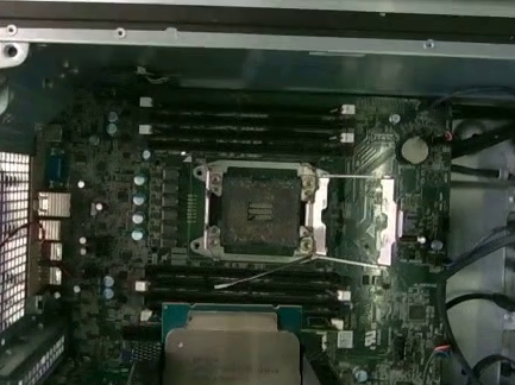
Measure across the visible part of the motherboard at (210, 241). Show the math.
Real span ≈ 29.7 cm
Opposite edges: (44, 233), (445, 254)
Span in pixels = √((445 - 44)² + (254 - 233)²) = 402 px
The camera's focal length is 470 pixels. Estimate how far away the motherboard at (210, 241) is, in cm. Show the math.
Distance from the camera = focal length · real span / span in pixels = 470 · 29.7 / 402 = 34.7 cm
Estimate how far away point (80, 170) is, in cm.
35.9
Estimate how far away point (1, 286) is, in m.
0.285
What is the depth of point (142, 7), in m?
0.209
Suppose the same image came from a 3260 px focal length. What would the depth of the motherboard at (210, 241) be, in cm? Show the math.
Distance from the camera = focal length · real span / span in pixels = 3260 · 29.7 / 402 = 240.9 cm
